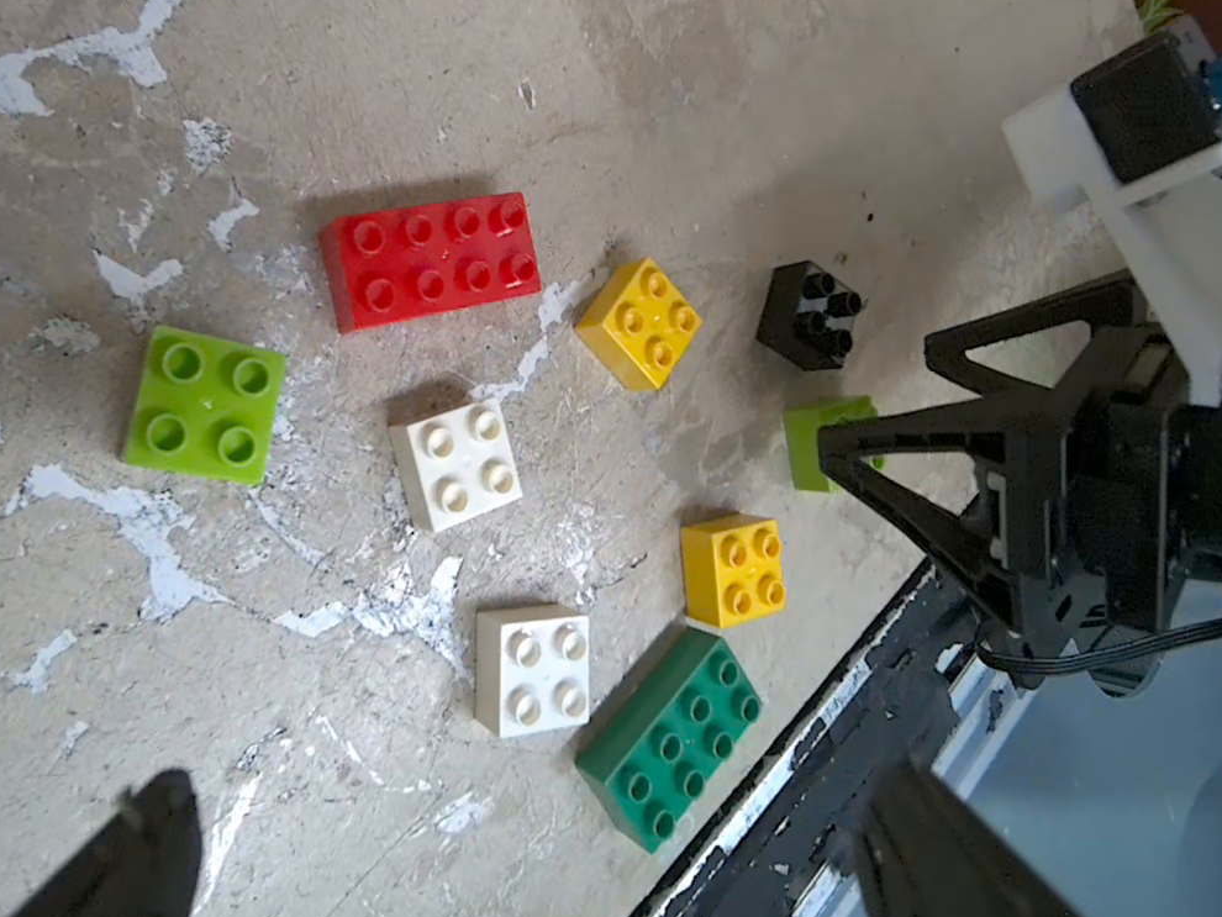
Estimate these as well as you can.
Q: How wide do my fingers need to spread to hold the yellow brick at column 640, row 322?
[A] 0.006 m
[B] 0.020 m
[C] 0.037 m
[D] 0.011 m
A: C
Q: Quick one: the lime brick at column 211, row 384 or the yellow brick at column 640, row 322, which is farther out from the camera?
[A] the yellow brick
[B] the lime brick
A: A
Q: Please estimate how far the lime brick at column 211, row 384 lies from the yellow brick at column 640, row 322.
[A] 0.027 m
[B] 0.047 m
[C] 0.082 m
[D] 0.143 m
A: D
